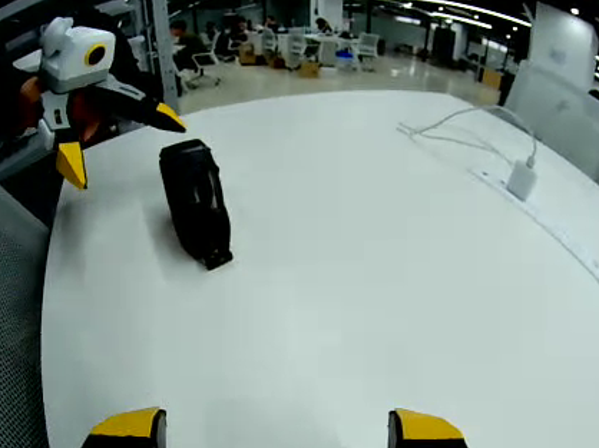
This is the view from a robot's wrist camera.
lens-to-spot at (x=165, y=85) distance	87.3 centimetres
the spot at (x=290, y=85) observed depth	325.6 centimetres
the spot at (x=166, y=215) depth	29.7 centimetres
depth reading for the spot at (x=68, y=108)	22.8 centimetres
distance to the spot at (x=467, y=88) minus distance to the spot at (x=171, y=361)	408.0 centimetres
measured distance the spot at (x=171, y=361) to the spot at (x=305, y=388)	9.1 centimetres
est. distance the spot at (x=467, y=88) to the spot at (x=166, y=215)	552.3 centimetres
